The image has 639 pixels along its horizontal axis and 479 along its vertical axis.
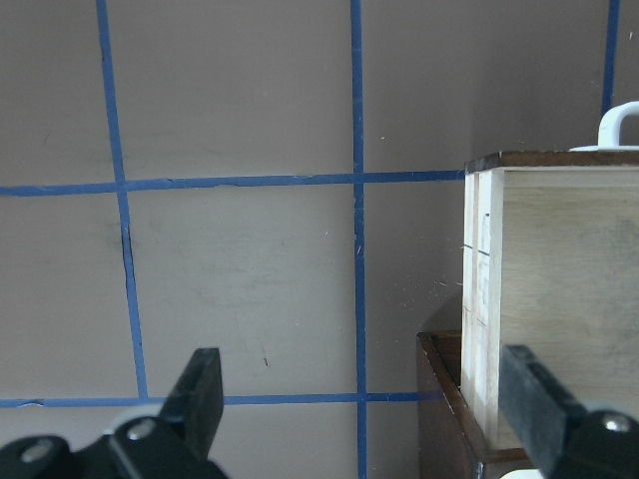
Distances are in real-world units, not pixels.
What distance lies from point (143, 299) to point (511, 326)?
0.356 m

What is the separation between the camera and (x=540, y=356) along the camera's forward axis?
0.356 meters

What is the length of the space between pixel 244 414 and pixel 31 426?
0.237 metres

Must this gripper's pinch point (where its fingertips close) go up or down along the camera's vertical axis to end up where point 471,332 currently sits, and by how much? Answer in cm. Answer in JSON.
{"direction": "down", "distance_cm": 3.1}

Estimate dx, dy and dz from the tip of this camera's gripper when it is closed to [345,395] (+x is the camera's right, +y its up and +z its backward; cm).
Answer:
(0.9, -13.0, -34.0)

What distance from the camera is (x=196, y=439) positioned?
0.382 ft

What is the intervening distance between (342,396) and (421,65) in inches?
13.61

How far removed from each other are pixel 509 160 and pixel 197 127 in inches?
11.79

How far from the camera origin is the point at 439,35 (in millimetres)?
435

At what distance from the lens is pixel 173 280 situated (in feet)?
1.577

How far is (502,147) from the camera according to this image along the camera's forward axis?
1.482 feet

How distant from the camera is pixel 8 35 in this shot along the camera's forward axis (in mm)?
440

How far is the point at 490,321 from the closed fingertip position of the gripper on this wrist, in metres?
0.176

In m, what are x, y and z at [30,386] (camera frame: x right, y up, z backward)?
(-0.322, -0.161, -0.504)

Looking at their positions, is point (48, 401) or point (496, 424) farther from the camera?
point (48, 401)

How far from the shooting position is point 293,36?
437 millimetres

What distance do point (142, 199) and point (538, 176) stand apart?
361mm

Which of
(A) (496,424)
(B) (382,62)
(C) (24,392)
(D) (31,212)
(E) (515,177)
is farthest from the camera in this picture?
(C) (24,392)

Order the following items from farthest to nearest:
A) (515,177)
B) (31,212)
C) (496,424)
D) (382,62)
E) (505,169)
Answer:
(31,212) → (382,62) → (515,177) → (496,424) → (505,169)

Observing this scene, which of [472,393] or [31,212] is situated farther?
[31,212]

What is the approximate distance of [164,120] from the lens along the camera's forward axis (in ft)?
1.485

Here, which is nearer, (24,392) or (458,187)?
(458,187)

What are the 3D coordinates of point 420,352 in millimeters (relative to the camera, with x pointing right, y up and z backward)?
(93, -113, -462)

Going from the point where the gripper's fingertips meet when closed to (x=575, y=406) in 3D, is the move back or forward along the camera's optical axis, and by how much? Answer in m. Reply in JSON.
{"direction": "back", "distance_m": 0.052}

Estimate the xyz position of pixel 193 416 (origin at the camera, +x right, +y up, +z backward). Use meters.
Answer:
(-0.033, -0.044, -0.115)

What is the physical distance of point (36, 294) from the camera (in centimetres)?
48.6

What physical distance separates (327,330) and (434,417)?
0.136 meters
